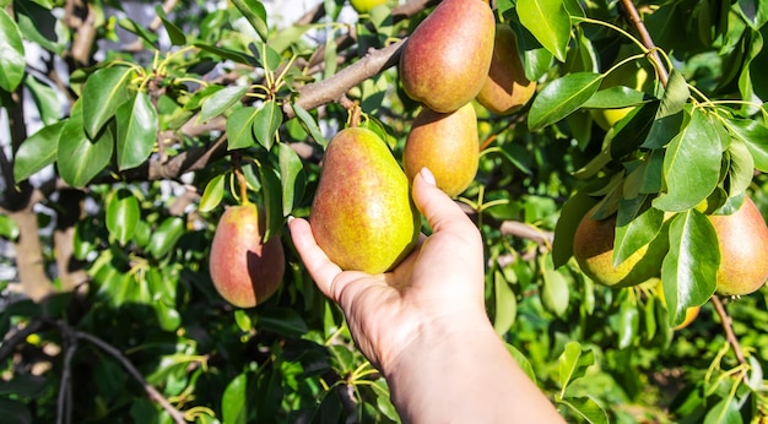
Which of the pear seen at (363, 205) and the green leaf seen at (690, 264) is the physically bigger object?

the pear

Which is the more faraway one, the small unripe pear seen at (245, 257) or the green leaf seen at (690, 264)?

the small unripe pear

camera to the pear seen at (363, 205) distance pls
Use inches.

approximately 21.4 in

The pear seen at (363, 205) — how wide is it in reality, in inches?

approximately 2.5 in

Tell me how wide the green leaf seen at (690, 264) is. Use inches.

approximately 1.2 in

